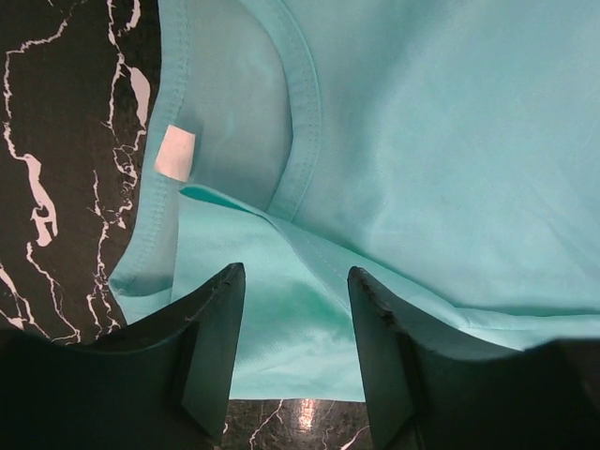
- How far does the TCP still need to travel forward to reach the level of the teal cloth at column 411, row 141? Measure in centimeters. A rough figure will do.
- around 7 centimeters
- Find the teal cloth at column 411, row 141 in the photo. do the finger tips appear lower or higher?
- lower
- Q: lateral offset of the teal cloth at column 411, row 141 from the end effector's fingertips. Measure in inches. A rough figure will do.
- right by 2 inches
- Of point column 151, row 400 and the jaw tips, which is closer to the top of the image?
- the jaw tips
